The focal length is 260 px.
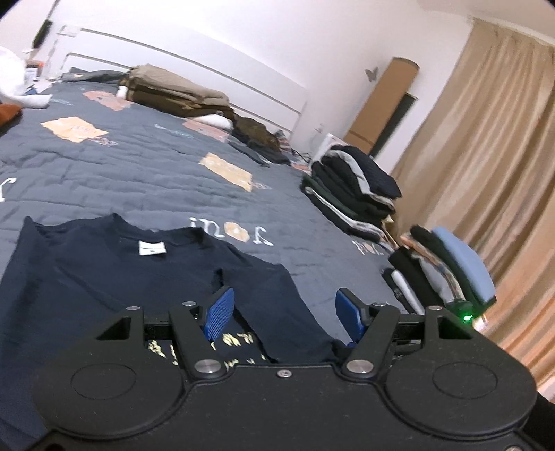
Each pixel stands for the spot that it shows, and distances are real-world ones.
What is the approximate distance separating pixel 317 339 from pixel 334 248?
39.7 cm

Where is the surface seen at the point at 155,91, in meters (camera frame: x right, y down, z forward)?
(-0.644, -0.683, 1.044)

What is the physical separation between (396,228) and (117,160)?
170.4 centimetres

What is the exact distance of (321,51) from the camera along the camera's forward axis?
64.76 inches

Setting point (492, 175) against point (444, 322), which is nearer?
point (444, 322)

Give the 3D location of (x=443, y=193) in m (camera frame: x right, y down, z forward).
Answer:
(1.031, -0.228, 1.452)

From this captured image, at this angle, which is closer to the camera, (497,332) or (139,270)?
(139,270)

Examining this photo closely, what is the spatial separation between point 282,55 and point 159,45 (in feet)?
2.806

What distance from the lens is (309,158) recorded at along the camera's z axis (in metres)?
2.100

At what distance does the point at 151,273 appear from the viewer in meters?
0.308

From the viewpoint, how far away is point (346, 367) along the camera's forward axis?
6.0cm

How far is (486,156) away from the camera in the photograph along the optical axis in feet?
4.030

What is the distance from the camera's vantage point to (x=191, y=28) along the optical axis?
116.4 centimetres

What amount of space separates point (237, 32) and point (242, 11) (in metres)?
0.164

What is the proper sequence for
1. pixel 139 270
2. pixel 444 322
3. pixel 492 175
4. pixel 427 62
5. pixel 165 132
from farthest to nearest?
pixel 427 62
pixel 492 175
pixel 165 132
pixel 139 270
pixel 444 322

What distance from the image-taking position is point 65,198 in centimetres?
31.3

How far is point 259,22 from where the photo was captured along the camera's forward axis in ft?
4.352

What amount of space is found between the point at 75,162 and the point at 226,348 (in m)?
0.485

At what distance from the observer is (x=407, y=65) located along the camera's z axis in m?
1.696

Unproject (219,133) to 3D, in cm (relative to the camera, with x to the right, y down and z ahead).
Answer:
(-34.1, -49.4, 126.0)

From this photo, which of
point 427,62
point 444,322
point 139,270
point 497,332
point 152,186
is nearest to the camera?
point 444,322

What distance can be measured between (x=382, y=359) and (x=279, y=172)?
1.158m

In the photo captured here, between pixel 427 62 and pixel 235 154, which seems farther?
pixel 427 62
